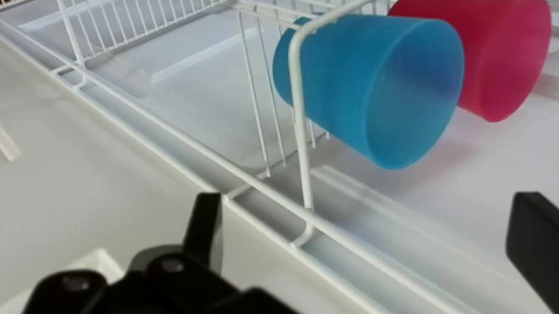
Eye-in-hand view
Q1. How far from the spot at pixel (379, 77) is the spot at pixel (95, 295) in millimeters?
A1. roughly 190 mm

Q2. How far from the spot at pixel (261, 37) is the spot at pixel (262, 150) in millimeters?
A2. roughly 203 mm

Q3. How far from the spot at pixel (374, 217) is the spot at pixel (489, 167) in millimeters?
A3. roughly 80 mm

Q4. Depth to the spot at pixel (235, 80), please. I need it in millimeters.
A4. roughly 485 mm

Q5. From the camera's viewpoint, is the spot at pixel (489, 167) closer in than the spot at pixel (262, 150)? Return a boolean.
A5. true

Q6. What's farther from the viewpoint: the spot at pixel (261, 37) or the spot at pixel (374, 217)?
A6. the spot at pixel (261, 37)

Q7. is the spot at pixel (379, 77) further away than 120 mm from cam
Return a boolean.
A7. true

